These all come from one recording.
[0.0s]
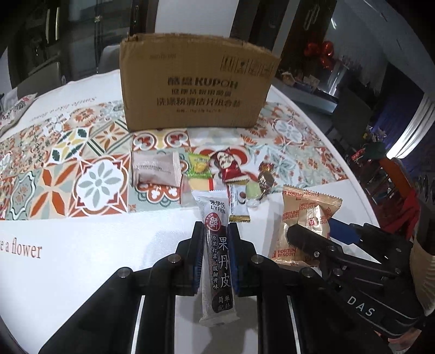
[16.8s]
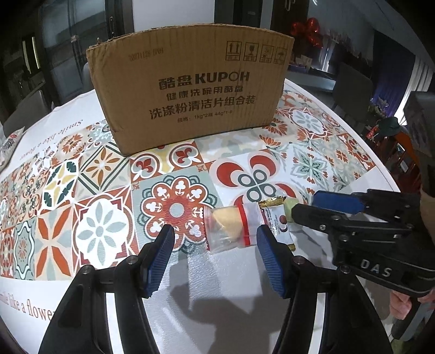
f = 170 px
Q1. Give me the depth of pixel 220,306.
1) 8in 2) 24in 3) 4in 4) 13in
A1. 3) 4in

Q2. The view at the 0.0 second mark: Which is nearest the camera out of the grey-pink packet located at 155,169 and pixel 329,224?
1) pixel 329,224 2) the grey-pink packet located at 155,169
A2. 1) pixel 329,224

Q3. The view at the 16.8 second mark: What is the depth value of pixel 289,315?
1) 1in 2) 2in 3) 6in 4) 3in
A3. 2) 2in

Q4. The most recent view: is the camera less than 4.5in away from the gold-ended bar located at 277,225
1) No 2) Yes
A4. 1) No

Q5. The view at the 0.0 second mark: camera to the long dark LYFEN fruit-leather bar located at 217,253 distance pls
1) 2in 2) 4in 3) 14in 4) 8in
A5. 2) 4in

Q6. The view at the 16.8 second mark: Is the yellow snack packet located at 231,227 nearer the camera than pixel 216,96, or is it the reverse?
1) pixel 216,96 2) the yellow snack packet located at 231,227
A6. 2) the yellow snack packet located at 231,227

